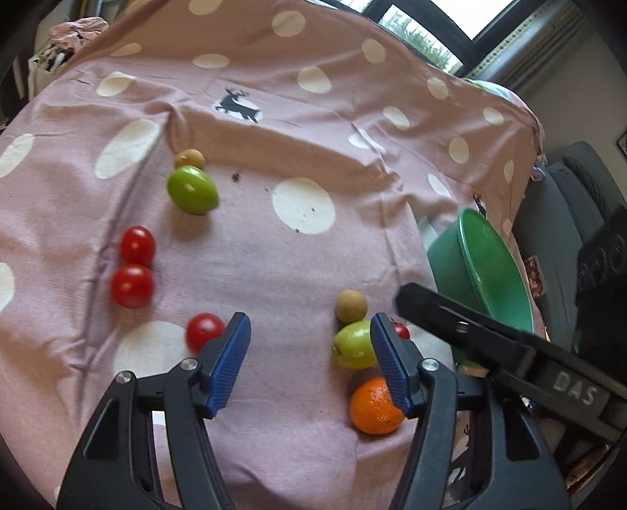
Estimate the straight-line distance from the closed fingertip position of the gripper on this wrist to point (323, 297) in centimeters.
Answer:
6.4

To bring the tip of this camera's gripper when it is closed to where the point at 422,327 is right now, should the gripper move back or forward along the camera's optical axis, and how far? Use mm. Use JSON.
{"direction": "back", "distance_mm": 30}

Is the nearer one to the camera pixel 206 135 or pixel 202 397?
pixel 202 397

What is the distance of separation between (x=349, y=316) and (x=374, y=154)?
21.6cm

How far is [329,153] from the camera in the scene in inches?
9.83

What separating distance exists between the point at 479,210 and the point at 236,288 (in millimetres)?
582

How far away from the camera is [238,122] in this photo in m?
0.204

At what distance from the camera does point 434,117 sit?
18.60 inches

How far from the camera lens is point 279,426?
0.415 feet

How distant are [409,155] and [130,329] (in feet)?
1.642

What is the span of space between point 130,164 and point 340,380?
0.753 feet

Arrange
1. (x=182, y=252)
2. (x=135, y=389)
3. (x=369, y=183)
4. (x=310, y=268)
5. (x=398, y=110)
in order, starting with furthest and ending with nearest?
1. (x=398, y=110)
2. (x=369, y=183)
3. (x=310, y=268)
4. (x=182, y=252)
5. (x=135, y=389)

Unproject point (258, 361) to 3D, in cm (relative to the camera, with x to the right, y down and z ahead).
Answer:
(-3.7, 7.0, 14.7)

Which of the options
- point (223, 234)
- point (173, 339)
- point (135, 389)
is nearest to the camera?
point (135, 389)

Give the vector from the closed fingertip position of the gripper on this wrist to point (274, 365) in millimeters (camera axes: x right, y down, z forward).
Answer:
(-27, 39, 19)

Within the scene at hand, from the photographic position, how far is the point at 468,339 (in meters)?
0.079

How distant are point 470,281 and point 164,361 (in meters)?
0.239

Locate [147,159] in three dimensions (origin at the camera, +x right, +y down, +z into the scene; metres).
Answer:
(-0.135, -0.078, 0.148)

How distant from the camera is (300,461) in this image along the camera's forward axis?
101 millimetres

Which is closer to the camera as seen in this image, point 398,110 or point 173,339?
point 173,339

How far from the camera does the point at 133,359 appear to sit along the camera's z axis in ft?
0.349

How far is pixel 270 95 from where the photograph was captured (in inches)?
12.23

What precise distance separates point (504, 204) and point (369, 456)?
72.3 cm

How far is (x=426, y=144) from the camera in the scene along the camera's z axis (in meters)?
0.475

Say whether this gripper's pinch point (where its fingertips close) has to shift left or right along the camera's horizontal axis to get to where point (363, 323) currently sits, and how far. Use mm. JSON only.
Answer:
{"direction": "right", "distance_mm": 36}

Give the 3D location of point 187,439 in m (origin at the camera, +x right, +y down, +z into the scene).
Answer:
(-0.033, 0.047, 0.042)
